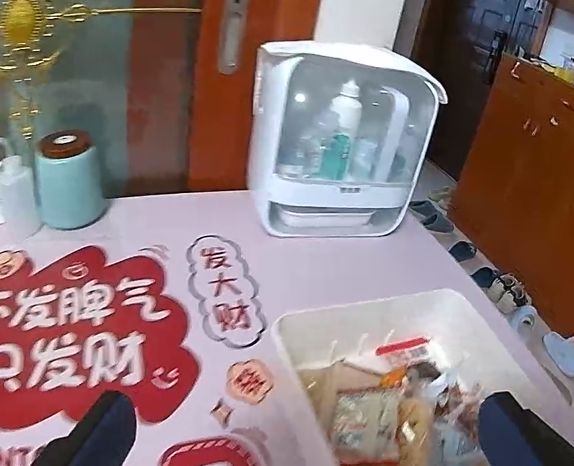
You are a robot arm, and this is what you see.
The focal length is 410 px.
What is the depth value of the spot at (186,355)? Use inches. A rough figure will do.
18 in
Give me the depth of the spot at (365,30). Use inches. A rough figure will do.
26 in
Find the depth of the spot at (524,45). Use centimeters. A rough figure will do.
216 cm
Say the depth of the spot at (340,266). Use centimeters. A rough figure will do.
63 cm
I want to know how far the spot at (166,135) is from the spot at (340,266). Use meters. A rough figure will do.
0.39 m
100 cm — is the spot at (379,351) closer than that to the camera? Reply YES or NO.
YES
